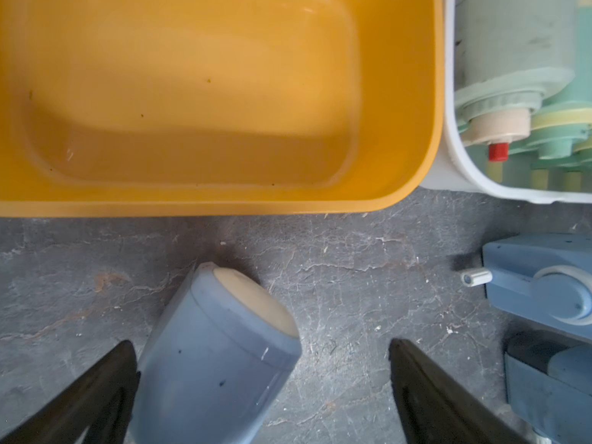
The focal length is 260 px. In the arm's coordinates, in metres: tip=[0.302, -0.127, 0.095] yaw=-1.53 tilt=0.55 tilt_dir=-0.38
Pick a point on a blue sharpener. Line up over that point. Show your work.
Blue sharpener: pixel (207, 366)
Going straight down, the gripper lands at: (259, 357)
Gap right in the image ≈ -0.019 m
Gap up in the image ≈ 0.001 m
Image right, in the arm's axes = (cos(yaw), sin(yaw)) = (cos(-1.53), sin(-1.53)) = (0.041, -0.999)
Image up, in the arm's axes = (-sin(yaw), cos(yaw)) = (0.999, 0.041)
Move = gap right * image right + gap up * image up = -0.019 * (0.041, -0.999) + 0.001 * (0.999, 0.041) = (0.000, 0.019) m
Goal = tip + move = (0.302, -0.127) + (0.000, 0.019) = (0.302, -0.108) m
Length of the move = sqrt(0.000^2 + 0.019^2) = 0.019 m
Lined up already (within 0.02 m)? 0.019 < 0.02, so yes
